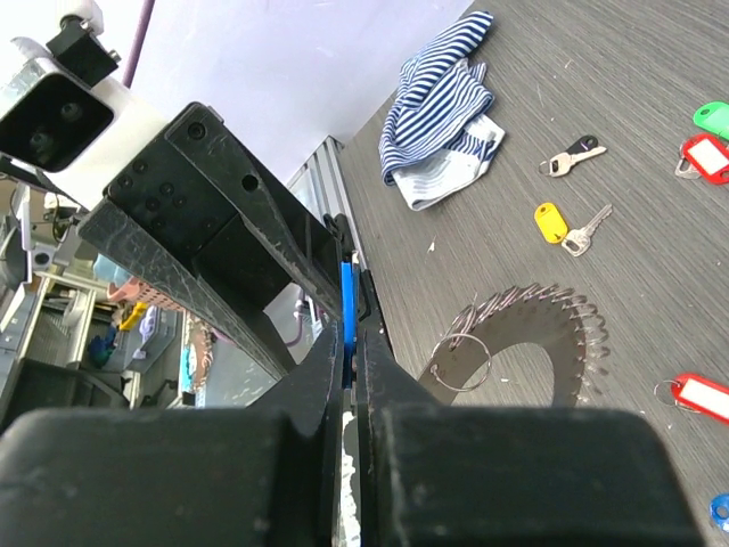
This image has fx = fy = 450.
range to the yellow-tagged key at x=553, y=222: 425 mm
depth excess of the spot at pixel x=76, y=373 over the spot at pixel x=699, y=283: 2572 mm
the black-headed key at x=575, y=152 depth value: 433 mm
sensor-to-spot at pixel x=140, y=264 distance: 198 mm
